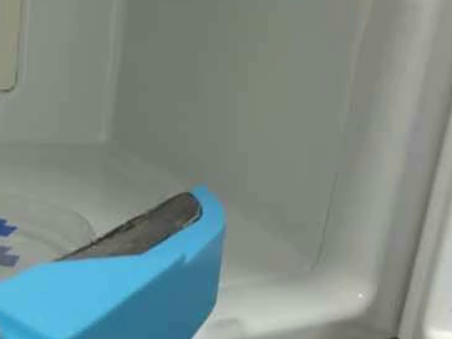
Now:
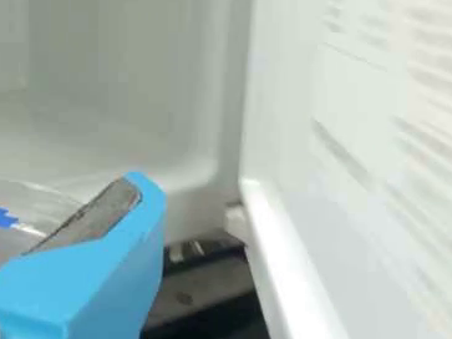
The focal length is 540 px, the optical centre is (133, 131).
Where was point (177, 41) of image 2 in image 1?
[326, 122]
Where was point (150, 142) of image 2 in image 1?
[269, 240]
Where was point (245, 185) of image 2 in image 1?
[431, 335]
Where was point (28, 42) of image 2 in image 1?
[113, 94]
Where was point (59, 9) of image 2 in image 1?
[158, 62]
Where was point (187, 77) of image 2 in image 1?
[337, 170]
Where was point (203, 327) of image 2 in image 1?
out of view
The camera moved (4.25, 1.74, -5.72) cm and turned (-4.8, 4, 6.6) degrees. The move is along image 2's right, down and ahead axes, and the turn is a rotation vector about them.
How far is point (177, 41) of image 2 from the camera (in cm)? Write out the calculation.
Same point in image 1: (326, 122)
Lens distortion: small
With the camera's turn undone = (326, 122) rotated by (4.8, -4, -6.6) degrees = (281, 58)
Shift in x = 281 - 177 = 104 px
Pixels from centre = 281 - 133 = 148 px
Depth = (focal length · move right - pixels from centre · move ahead) / shift = (540 · 4.25 - 148 · (-5.72)) / 104 = (2295 - (-846.56)) / 104 = 3141.56 / 104 = 30.2 cm
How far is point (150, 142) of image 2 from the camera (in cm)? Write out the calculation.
Same point in image 1: (269, 240)
Lens distortion: small
With the camera's turn undone = (269, 240) rotated by (4.8, -4, -6.6) degrees = (237, 179)
Shift in x = 237 - 150 = 87 px
Pixels from centre = 237 - 133 = 104 px
Depth = (focal length · move right - pixels from centre · move ahead) / shift = (540 · 4.25 - 104 · (-5.72)) / 87 = (2295 - (-594.88)) / 87 = 2889.88 / 87 = 33.2 cm
